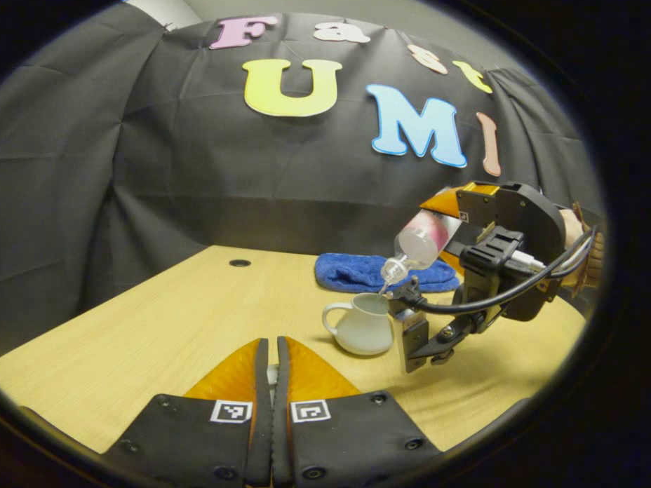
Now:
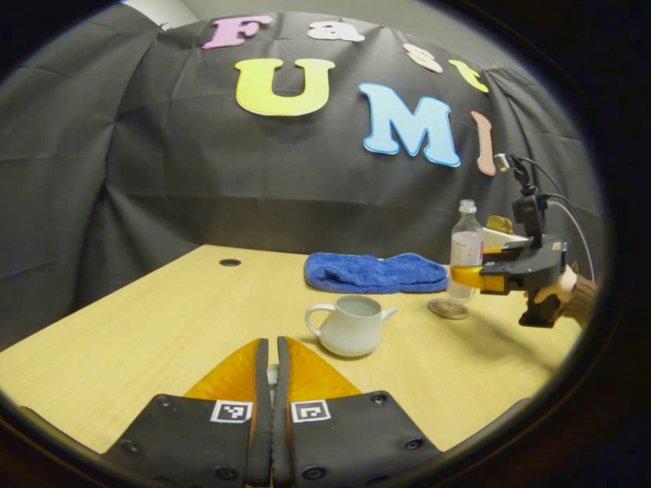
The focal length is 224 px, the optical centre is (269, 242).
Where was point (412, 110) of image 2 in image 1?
[418, 111]
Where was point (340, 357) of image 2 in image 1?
[357, 355]
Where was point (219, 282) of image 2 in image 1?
[229, 282]
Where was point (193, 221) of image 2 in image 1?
[201, 222]
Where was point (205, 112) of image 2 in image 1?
[214, 113]
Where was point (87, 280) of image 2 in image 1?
[93, 281]
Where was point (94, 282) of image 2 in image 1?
[100, 284]
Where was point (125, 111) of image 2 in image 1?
[131, 111]
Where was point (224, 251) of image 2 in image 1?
[233, 252]
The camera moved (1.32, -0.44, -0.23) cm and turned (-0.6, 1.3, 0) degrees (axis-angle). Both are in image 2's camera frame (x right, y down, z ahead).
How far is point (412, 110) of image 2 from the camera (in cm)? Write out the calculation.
Same point in image 1: (418, 111)
Lens distortion: too large to triangulate
Depth ≈ 53.5 cm
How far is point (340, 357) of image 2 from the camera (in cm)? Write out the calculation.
Same point in image 1: (357, 355)
Lens distortion: too large to triangulate
Depth ≈ 23.8 cm
